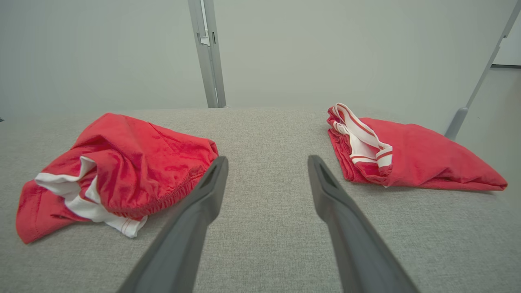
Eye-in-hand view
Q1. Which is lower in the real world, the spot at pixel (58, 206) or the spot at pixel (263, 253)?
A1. The spot at pixel (263, 253).

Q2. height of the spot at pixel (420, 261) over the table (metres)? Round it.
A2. ~0.00 meters.

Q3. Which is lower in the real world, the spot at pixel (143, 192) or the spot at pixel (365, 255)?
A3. The spot at pixel (143, 192).

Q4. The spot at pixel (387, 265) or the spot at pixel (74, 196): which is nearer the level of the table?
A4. The spot at pixel (74, 196).

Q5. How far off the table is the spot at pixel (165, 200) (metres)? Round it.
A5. ~0.03 meters.

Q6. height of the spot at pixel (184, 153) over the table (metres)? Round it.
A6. ~0.03 meters.

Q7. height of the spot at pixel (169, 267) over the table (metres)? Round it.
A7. ~0.13 meters.

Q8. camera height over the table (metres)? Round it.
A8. ~0.19 meters.

